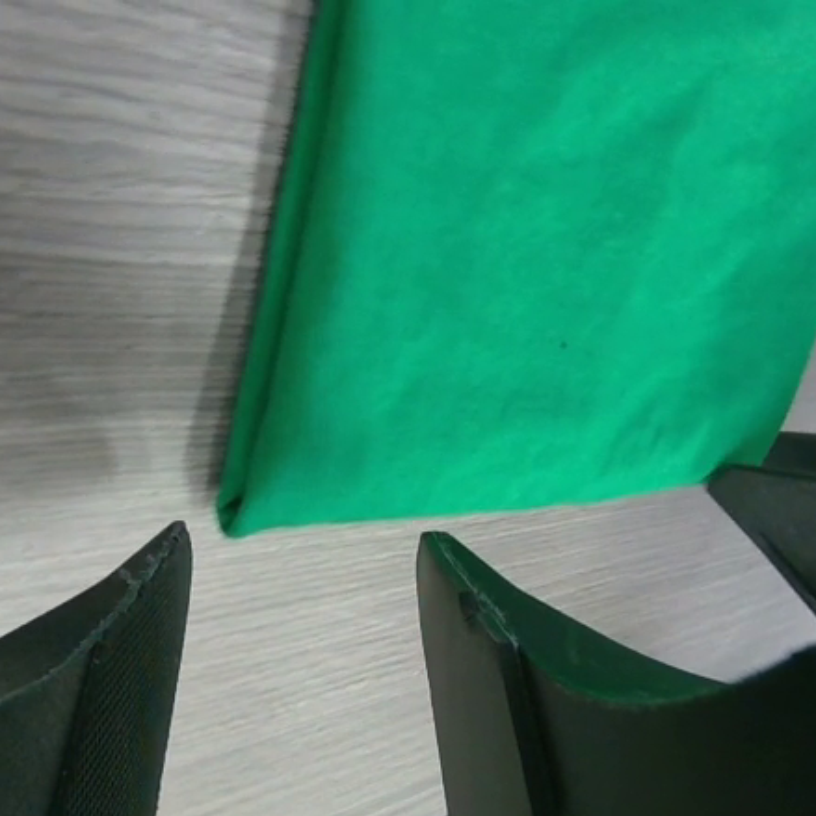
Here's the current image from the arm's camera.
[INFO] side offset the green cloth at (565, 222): right by 6.4 centimeters
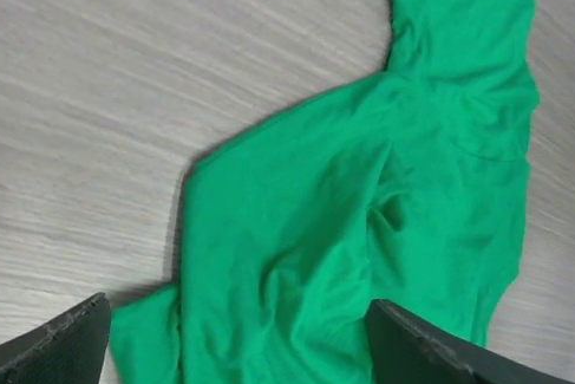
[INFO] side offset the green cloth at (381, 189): right by 10.1 centimeters
